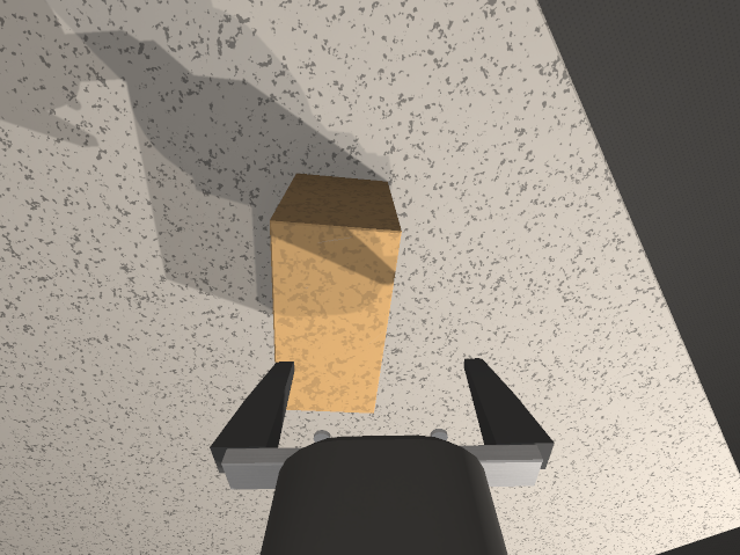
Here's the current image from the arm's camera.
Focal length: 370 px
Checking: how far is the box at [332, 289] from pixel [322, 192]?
It comes to 2.3 inches.
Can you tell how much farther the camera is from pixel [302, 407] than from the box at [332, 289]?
My estimate is 1.6 inches.
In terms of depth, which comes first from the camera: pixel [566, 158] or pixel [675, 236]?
It's pixel [566, 158].
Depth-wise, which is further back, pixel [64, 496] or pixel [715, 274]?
Pixel [715, 274] lies farther out.
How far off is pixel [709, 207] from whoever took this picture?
Estimated at 42.1 inches.
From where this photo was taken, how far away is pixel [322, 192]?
Roughly 7.9 inches.
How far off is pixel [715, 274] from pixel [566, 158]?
Roughly 54.0 inches in a straight line.
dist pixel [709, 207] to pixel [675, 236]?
approx 4.3 inches
